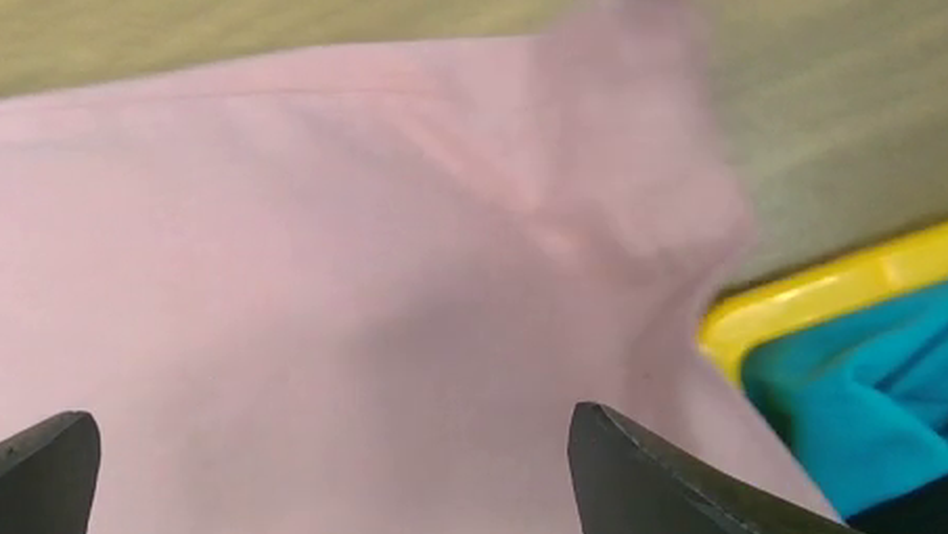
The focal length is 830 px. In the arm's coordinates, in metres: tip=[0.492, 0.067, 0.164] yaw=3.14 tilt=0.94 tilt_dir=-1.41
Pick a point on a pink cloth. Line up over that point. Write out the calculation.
Pink cloth: pixel (329, 281)
Spot straight below the gripper: (431, 393)
Gap right in the picture ~ -0.033 m
Gap up in the picture ~ 0.037 m
Picture right, in the arm's axes = (cos(yaw), sin(yaw)) = (cos(3.14), sin(3.14)) = (-1.000, 0.002)
Picture up, in the arm's axes = (-sin(yaw), cos(yaw)) = (-0.002, -1.000)
Move = gap right * picture right + gap up * picture up = -0.033 * (-1.000, 0.002) + 0.037 * (-0.002, -1.000) = (0.033, -0.037) m
New position = tip + move = (0.492, 0.067) + (0.033, -0.037) = (0.525, 0.030) m
Distance to move = sqrt(0.033**2 + (-0.037)**2) = 0.050 m
Lined up before the move (within 0.02 m)? 0.050 >= 0.02, so no
